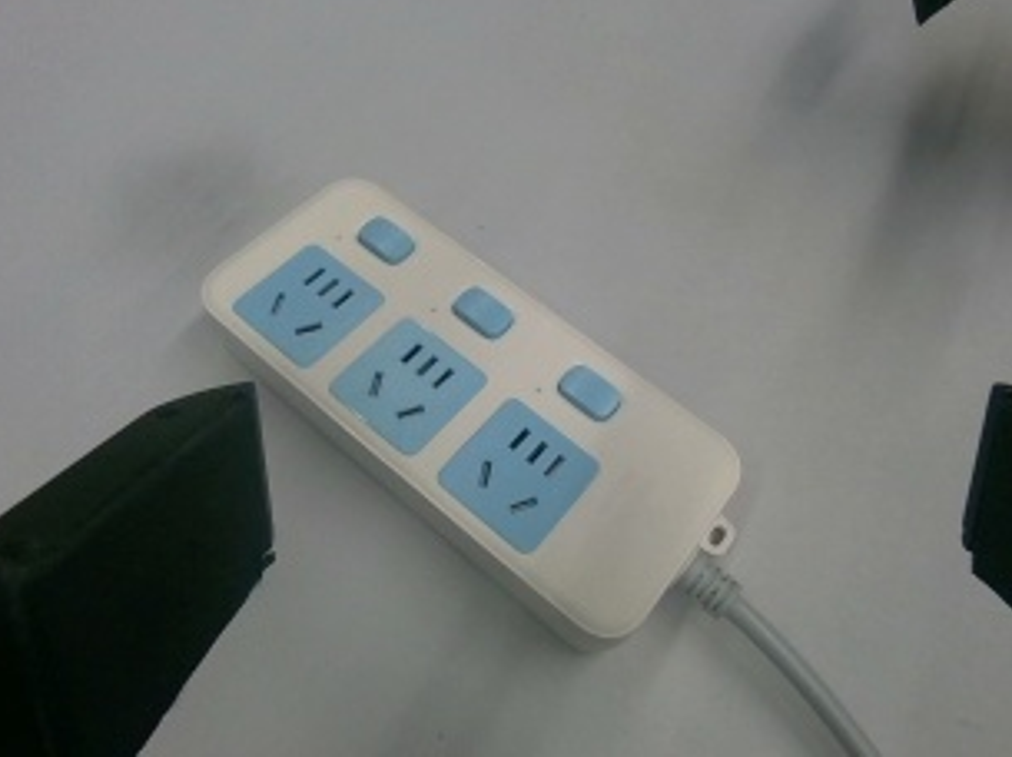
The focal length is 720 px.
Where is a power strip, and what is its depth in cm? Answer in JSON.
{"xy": [549, 459], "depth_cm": 20.3}
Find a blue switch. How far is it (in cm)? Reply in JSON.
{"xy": [588, 390], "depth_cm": 21.3}
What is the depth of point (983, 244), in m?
0.299
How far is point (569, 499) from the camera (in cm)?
19.8
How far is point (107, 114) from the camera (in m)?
0.291
